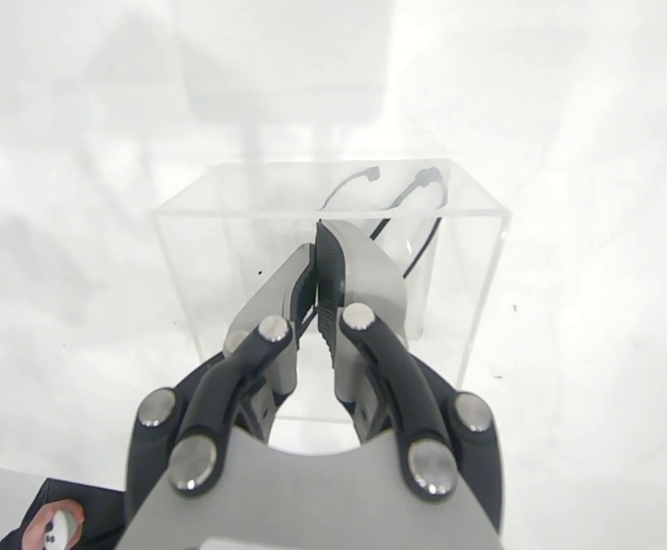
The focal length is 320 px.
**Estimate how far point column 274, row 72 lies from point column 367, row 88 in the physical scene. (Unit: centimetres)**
3.1

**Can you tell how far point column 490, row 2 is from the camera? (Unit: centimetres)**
8.4

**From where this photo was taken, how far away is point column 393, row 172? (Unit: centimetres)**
11.4

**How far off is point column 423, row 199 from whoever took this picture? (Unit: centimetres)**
12.0

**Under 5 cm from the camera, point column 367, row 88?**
No.

